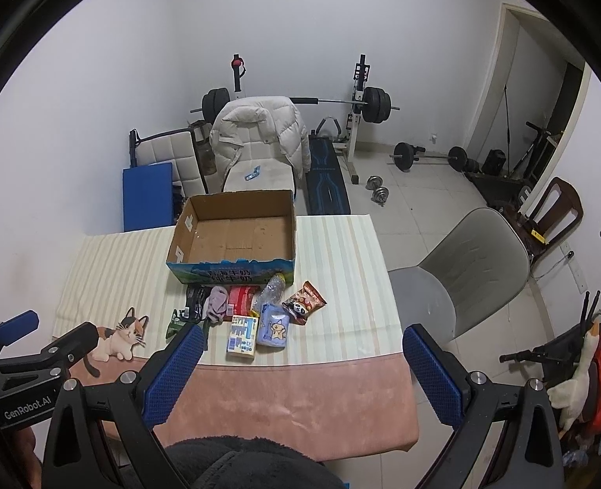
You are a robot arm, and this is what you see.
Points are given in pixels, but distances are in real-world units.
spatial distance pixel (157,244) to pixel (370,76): 86.8 in
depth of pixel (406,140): 92.4 in
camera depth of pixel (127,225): 41.4 in
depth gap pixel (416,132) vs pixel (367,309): 64.6 in
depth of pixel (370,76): 70.3 in
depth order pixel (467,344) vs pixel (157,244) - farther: Pixel (467,344)
